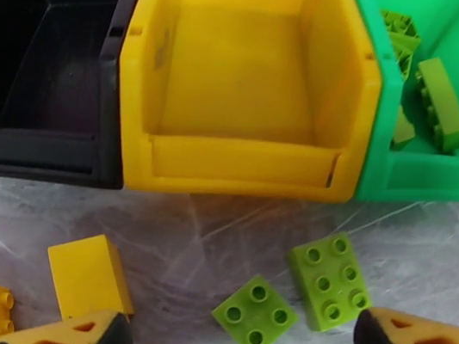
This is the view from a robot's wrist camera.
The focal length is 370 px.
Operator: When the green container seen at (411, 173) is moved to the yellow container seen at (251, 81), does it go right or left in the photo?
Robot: left
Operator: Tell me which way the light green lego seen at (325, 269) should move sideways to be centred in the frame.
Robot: left
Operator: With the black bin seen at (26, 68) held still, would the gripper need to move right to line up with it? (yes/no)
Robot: no
